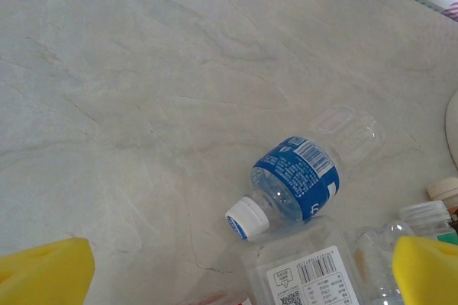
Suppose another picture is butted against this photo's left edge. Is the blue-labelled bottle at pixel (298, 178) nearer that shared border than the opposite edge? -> No.
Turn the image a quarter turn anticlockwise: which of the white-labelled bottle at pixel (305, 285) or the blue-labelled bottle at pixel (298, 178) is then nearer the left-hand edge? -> The blue-labelled bottle.
